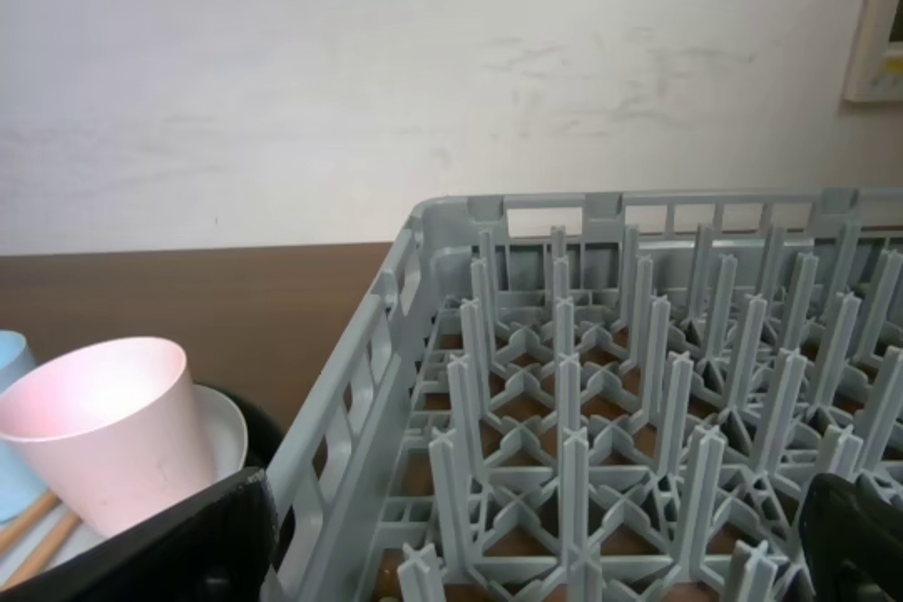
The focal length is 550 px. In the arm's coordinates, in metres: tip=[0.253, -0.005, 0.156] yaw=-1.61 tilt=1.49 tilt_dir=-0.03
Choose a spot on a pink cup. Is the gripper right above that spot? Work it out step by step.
Pink cup: pixel (102, 427)
Where the gripper would land: below the picture
Gap right in the picture ≈ -0.189 m
Gap up in the picture ≈ 0.108 m
Picture right, in the arm's axes = (cos(yaw), sin(yaw)) = (cos(-1.61), sin(-1.61)) = (-0.039, -0.999)
Picture up, in the arm's axes = (-sin(yaw), cos(yaw)) = (0.999, -0.039)
Move = gap right × picture right + gap up × picture up = -0.189 × (-0.039, -0.999) + 0.108 × (0.999, -0.039) = (0.115, 0.185) m
New position = tip + move = (0.253, -0.005) + (0.115, 0.185) = (0.368, 0.180) m
Distance to move = √(0.115² + 0.185²) = 0.218 m
Lined up (within 0.02 m)? 0.218 ≥ 0.02, so no
